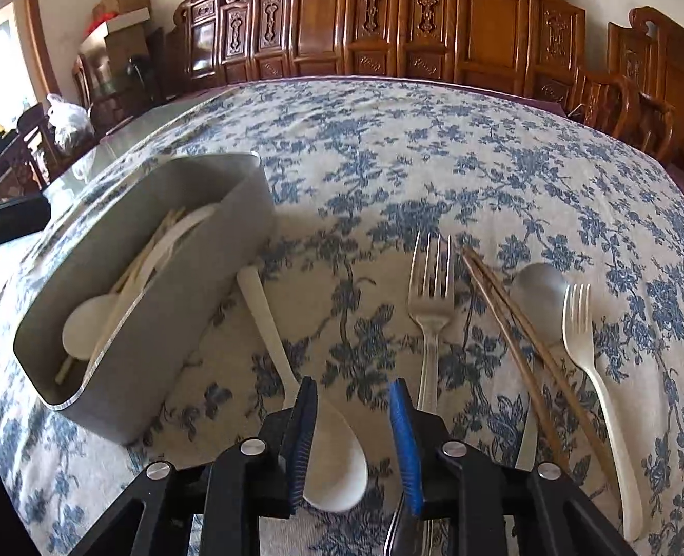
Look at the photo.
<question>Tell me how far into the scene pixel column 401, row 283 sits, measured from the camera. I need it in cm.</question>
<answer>18.8 centimetres</answer>
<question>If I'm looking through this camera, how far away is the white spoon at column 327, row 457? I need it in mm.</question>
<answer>118 millimetres</answer>
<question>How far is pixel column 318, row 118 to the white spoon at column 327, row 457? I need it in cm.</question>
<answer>41.7 centimetres</answer>
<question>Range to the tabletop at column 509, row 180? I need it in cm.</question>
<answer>26.3 centimetres</answer>
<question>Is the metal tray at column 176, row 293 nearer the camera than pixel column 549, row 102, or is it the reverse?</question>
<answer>the metal tray at column 176, row 293</answer>
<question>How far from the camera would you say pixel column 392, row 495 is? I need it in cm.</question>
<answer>10.9 centimetres</answer>
